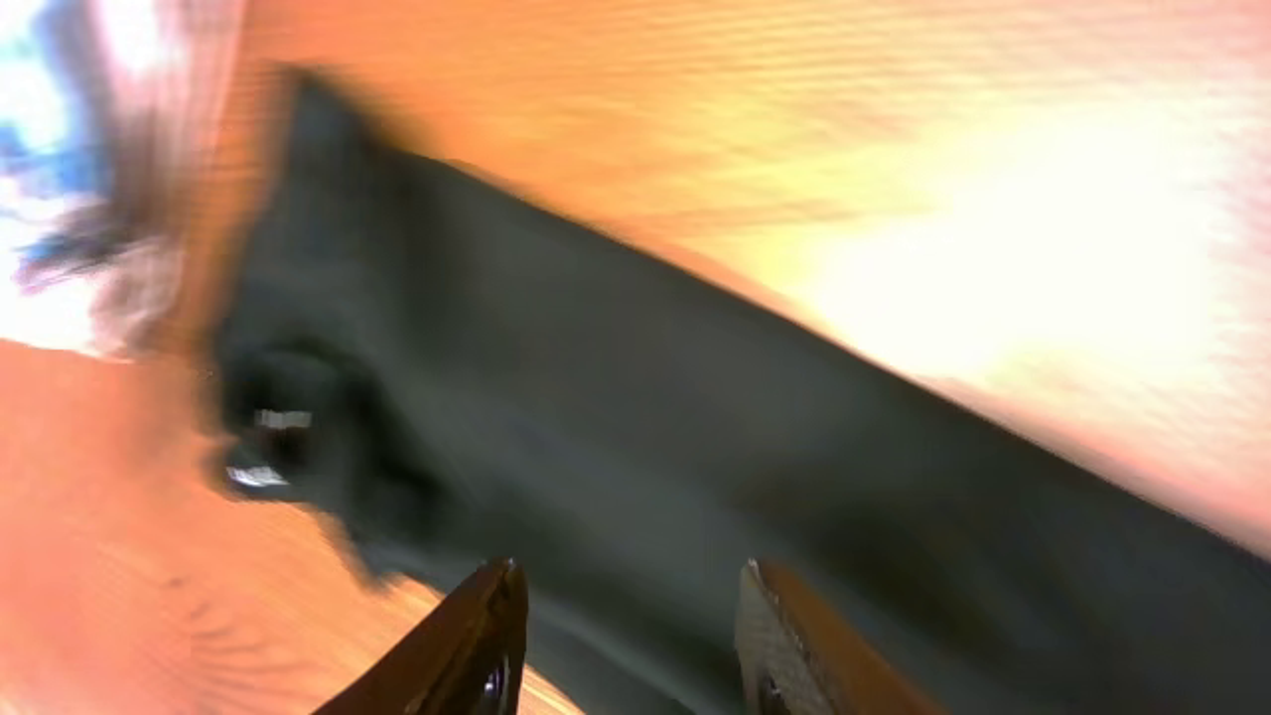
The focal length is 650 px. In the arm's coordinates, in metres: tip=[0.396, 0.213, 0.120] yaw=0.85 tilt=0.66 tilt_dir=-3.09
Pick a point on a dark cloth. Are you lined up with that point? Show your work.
Dark cloth: at (656, 457)
Spot straight below the gripper: (821, 474)
Gap right in the image ≈ -0.060 m
Gap up in the image ≈ 0.002 m
Image right, in the arm's axes = (cos(yaw), sin(yaw)) = (cos(0.85), sin(0.85)) = (0.660, 0.751)
Image up, in the arm's axes = (-sin(yaw), cos(yaw)) = (-0.751, 0.660)
Move = gap right * image right + gap up * image up = -0.060 * (0.660, 0.751) + 0.002 * (-0.751, 0.660) = (-0.041, -0.044) m
New position = tip + move = (0.396, 0.213) + (-0.041, -0.044) = (0.355, 0.169) m
Distance to move = sqrt((-0.041)^2 + (-0.044)^2) = 0.060 m
Lined up (within 0.02 m)? 0.060 >= 0.02, so no
